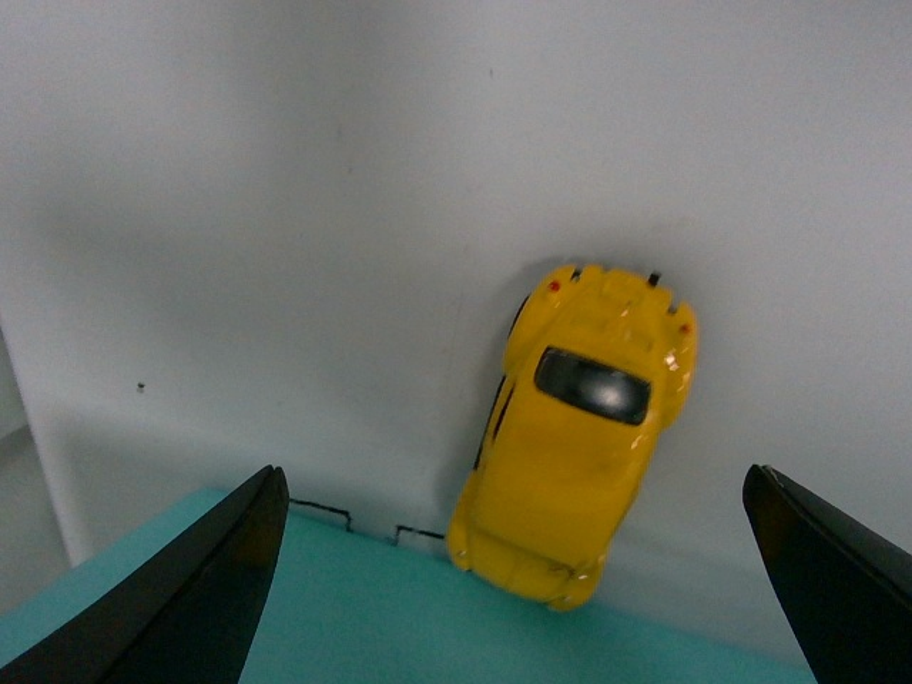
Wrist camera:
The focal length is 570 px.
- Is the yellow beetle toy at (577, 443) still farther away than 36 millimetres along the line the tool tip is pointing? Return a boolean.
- False
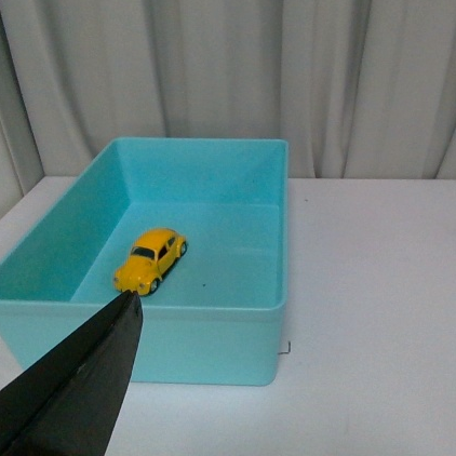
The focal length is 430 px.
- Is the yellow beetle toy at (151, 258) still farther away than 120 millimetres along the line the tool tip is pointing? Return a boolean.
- True
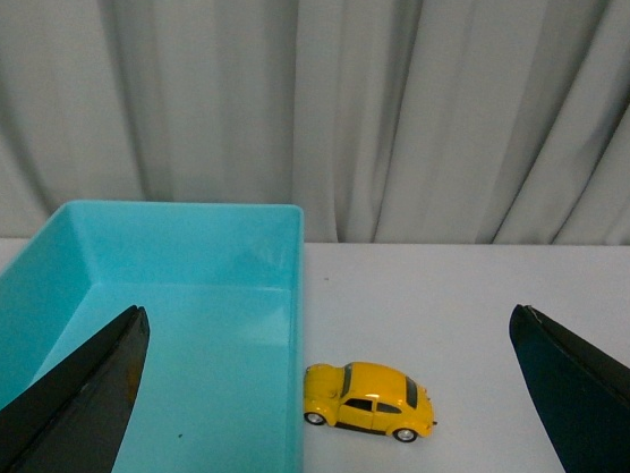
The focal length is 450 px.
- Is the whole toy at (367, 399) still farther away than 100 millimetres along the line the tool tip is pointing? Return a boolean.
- True
